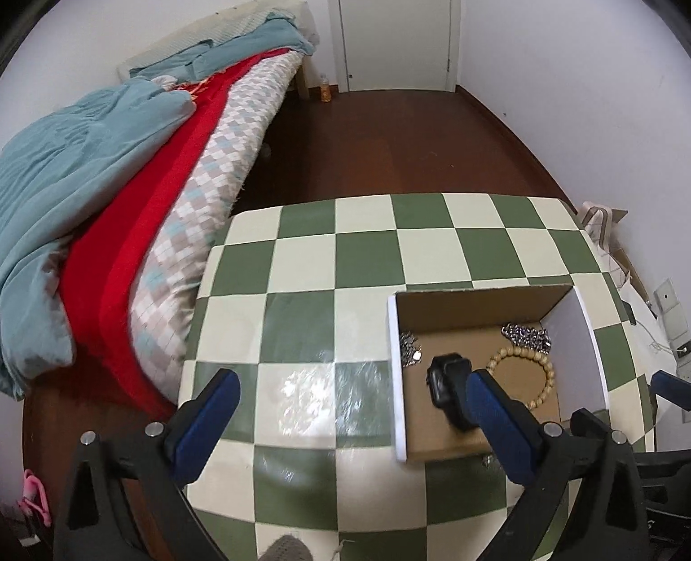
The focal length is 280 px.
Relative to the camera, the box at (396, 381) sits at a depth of 16.8cm.
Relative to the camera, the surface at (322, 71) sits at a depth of 165.4cm.
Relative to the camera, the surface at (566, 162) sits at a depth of 83.4cm.
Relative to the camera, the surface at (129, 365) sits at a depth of 27.3cm.
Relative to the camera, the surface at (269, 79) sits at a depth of 84.0cm.
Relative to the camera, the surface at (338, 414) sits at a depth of 22.4cm.
